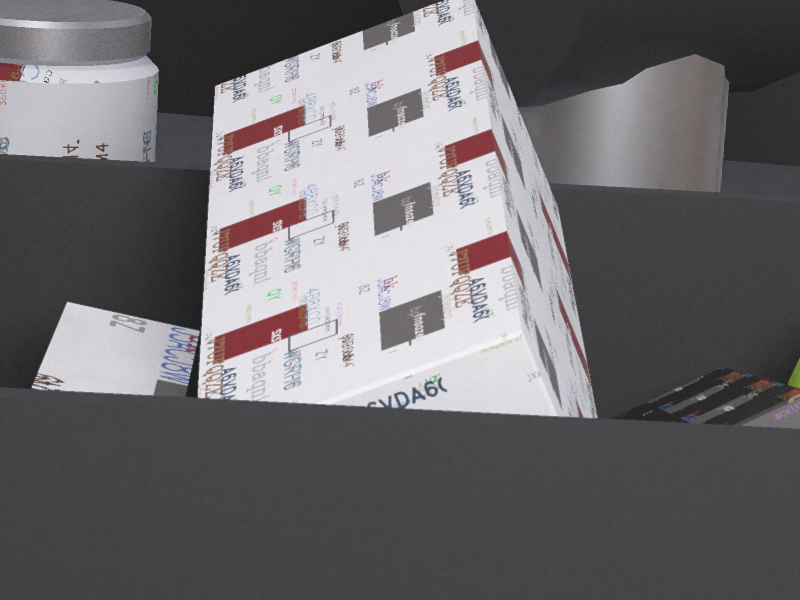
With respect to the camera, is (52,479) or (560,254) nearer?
(52,479)

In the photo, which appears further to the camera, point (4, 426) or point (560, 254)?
point (560, 254)

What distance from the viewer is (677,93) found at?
3.340 feet

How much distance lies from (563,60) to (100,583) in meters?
0.408

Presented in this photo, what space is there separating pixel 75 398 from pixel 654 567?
118mm

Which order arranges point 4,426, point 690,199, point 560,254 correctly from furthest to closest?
point 690,199
point 560,254
point 4,426

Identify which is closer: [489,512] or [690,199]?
[489,512]

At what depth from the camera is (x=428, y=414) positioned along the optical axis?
0.611 meters

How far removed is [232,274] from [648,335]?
0.197 m

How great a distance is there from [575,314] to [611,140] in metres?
0.266

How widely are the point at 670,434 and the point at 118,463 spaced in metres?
0.108

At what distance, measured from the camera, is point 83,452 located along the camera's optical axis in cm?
60.7

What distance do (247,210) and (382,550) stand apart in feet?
0.449

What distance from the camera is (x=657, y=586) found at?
2.017 feet

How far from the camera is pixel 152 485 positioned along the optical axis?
23.98 inches

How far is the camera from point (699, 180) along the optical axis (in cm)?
103.3

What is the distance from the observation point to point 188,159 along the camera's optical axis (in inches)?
60.20

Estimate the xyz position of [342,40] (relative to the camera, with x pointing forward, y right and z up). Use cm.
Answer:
(79.8, -1.5, 6.7)

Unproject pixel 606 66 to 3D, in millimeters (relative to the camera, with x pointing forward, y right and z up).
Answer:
(998, 66, 75)

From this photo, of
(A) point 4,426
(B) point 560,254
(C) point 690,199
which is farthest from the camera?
(C) point 690,199

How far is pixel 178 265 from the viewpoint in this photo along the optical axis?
857 mm

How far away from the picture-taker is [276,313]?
67.1 cm

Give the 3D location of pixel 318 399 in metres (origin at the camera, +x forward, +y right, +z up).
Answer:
(0.628, -0.016, -0.020)
